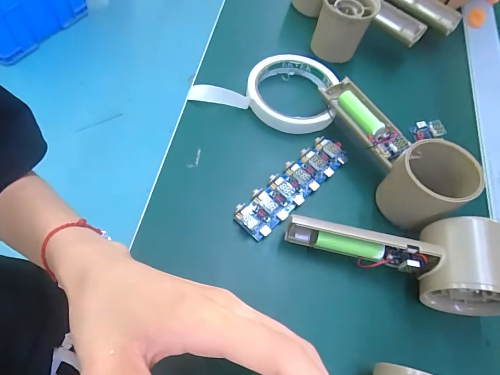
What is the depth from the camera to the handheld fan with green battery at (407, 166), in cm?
27.3
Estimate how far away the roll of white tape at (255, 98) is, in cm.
31.8
